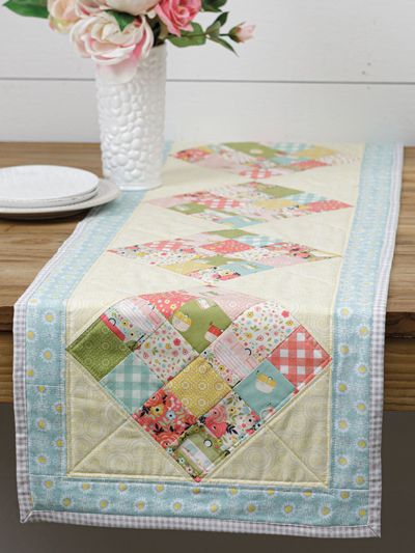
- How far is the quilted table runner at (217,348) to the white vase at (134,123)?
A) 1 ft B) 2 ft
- B)
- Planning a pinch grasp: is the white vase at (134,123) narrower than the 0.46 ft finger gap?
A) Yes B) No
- A)
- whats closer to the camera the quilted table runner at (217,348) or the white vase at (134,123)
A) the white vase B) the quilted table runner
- B)
